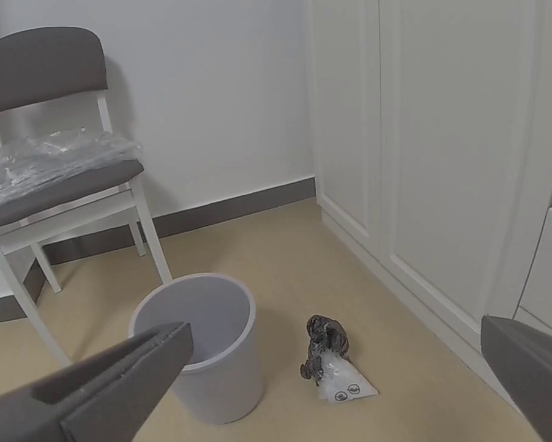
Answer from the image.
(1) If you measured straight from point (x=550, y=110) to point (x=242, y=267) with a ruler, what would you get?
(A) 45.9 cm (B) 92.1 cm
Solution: B
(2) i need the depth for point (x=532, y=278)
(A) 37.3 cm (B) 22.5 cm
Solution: A
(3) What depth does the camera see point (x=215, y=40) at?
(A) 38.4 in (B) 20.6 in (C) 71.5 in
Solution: A
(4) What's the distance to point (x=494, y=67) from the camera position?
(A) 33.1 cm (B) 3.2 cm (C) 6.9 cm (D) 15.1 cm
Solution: A
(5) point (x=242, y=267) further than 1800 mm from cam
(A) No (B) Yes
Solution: A
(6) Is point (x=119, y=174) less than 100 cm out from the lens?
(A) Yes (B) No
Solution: A
